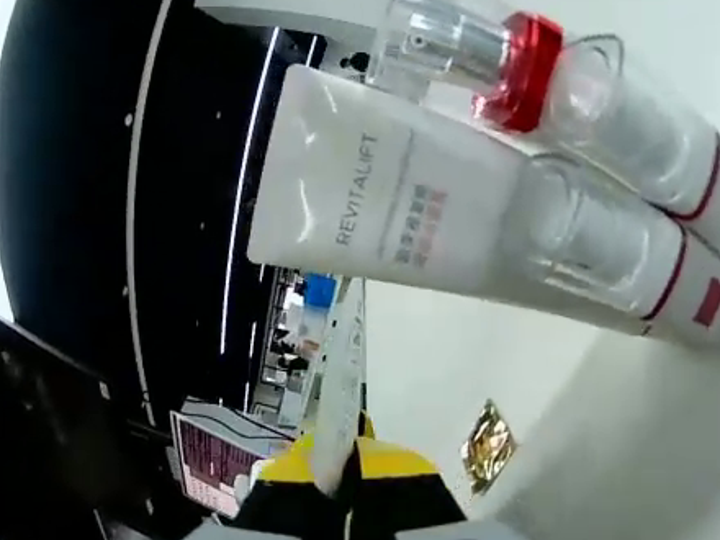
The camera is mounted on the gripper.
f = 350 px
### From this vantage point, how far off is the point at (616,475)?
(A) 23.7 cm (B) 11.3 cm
(B) 11.3 cm

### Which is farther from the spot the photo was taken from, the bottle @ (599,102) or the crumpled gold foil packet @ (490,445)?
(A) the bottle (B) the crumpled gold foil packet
(B) the crumpled gold foil packet

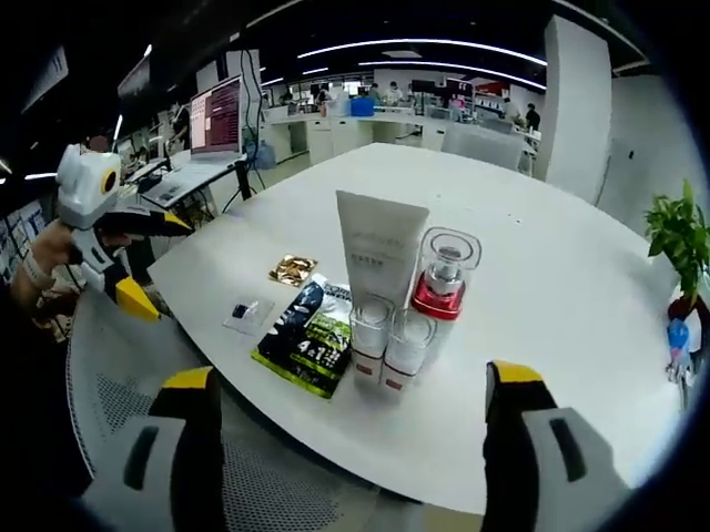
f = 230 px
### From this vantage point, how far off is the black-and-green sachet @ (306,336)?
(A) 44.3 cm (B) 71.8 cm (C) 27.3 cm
(C) 27.3 cm

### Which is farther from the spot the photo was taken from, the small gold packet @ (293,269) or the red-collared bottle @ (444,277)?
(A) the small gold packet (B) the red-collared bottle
(A) the small gold packet

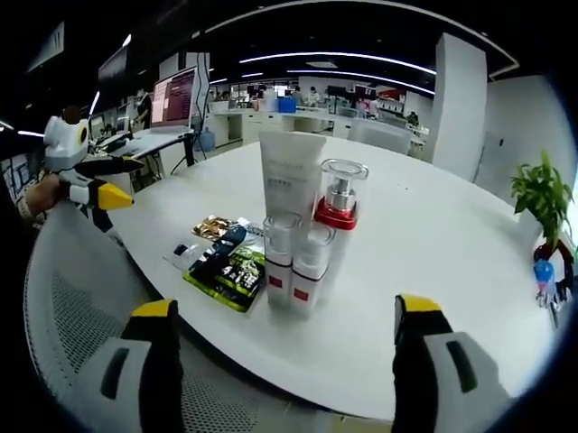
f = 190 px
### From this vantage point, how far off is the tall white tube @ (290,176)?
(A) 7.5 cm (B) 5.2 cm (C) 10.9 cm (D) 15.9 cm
(D) 15.9 cm

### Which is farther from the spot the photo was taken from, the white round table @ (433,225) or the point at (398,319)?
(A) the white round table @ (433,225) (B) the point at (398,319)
(A) the white round table @ (433,225)

